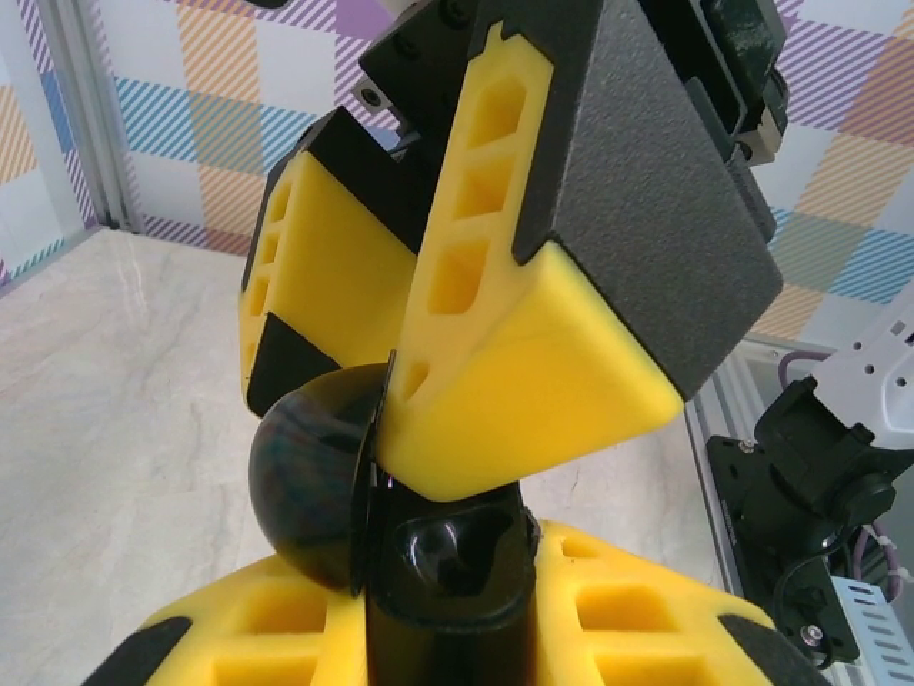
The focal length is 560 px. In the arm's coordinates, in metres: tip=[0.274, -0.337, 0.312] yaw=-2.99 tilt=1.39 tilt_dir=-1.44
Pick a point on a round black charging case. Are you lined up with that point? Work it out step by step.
Round black charging case: at (429, 579)
Spot straight below the gripper: (453, 557)
Gap right in the picture ≈ -0.006 m
Gap up in the picture ≈ -0.016 m
Picture right, in the arm's axes = (cos(yaw), sin(yaw)) = (cos(-2.99), sin(-2.99)) = (-0.989, -0.151)
Picture up, in the arm's axes = (-sin(yaw), cos(yaw)) = (0.151, -0.989)
Move = gap right · picture right + gap up · picture up = -0.006 · (-0.989, -0.151) + (-0.016) · (0.151, -0.989) = (0.004, 0.017) m
New position = tip + move = (0.274, -0.337) + (0.004, 0.017) = (0.278, -0.320) m
Length of the move = √(0.004² + 0.017²) = 0.017 m
Lined up (within 0.02 m)? 0.017 < 0.02, so yes
